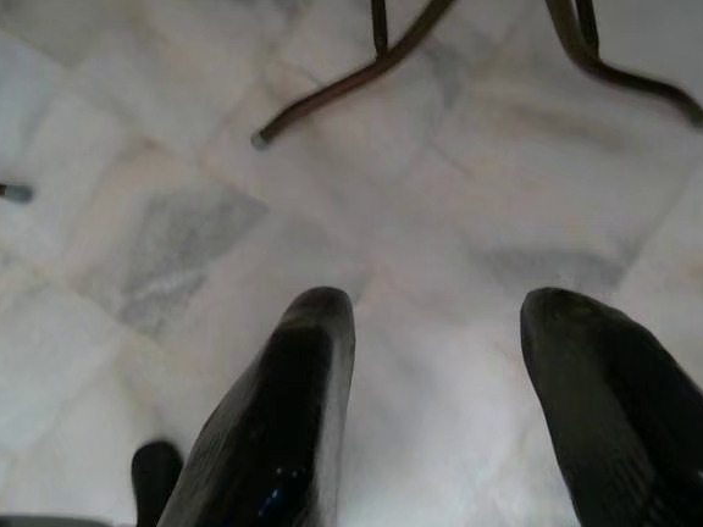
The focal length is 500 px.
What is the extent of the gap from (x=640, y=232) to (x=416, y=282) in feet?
1.026

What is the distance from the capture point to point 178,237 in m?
0.726

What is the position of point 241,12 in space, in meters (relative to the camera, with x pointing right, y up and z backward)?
(-0.187, 0.425, -0.841)

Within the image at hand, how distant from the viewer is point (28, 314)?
72.6 cm

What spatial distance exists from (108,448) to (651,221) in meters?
0.803

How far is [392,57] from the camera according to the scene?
1.848ft

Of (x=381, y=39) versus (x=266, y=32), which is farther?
(x=266, y=32)

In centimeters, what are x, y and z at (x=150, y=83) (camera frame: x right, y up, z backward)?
(-33.5, 30.0, -83.1)

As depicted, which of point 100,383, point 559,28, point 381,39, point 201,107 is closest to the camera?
point 559,28

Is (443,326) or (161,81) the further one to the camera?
(161,81)

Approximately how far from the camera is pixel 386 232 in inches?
27.19

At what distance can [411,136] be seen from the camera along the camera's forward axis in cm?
72.2

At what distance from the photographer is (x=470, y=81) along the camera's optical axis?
742 millimetres

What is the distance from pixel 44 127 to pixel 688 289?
101.4 cm

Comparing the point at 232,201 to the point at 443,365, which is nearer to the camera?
the point at 443,365

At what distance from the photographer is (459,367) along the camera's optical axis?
0.641 metres

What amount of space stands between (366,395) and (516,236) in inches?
11.74

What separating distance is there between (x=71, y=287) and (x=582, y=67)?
743 millimetres

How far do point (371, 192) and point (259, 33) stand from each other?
1.172ft

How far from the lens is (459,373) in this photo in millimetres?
640

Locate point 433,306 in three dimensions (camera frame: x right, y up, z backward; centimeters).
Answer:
(11.2, -5.9, -66.1)

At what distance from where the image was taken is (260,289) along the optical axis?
693 millimetres

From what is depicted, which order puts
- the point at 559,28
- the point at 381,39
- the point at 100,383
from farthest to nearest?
the point at 100,383 → the point at 381,39 → the point at 559,28
